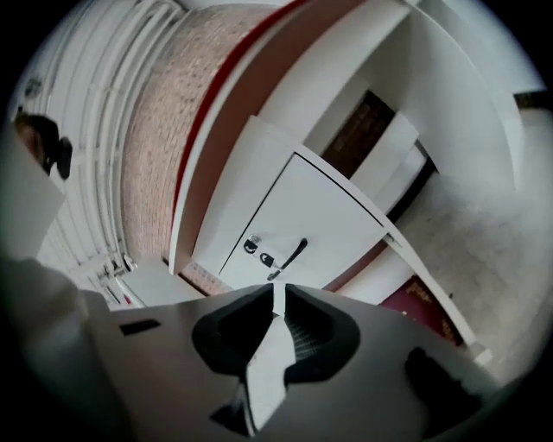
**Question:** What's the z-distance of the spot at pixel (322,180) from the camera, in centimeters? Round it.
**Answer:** 17cm

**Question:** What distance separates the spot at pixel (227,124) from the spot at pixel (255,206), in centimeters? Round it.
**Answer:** 12cm

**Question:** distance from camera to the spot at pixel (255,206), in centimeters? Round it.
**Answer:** 20cm

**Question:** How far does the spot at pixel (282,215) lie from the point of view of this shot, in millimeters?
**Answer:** 196mm

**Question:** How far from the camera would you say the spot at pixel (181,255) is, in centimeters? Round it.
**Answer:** 22cm

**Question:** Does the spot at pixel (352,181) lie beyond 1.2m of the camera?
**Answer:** nope

